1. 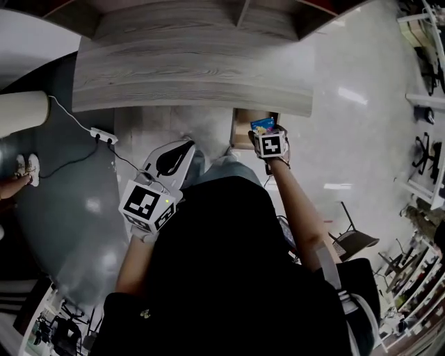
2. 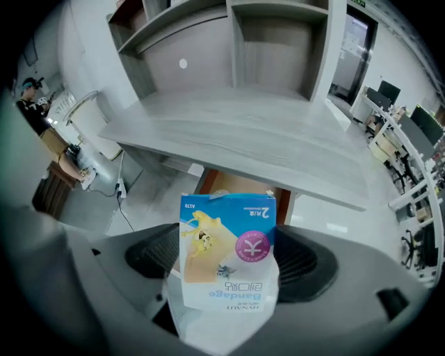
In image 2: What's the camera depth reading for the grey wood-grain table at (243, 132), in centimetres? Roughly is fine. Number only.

17

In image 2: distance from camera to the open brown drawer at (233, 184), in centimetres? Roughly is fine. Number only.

27

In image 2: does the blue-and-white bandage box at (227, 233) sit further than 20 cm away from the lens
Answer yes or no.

No.

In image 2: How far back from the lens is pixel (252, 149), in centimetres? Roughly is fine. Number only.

15

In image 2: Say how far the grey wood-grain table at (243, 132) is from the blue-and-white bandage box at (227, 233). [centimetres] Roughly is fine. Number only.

15

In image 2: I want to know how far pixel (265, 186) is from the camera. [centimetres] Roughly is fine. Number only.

25

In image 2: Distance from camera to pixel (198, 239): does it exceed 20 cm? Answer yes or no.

No.

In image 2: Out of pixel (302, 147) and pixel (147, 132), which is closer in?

pixel (302, 147)

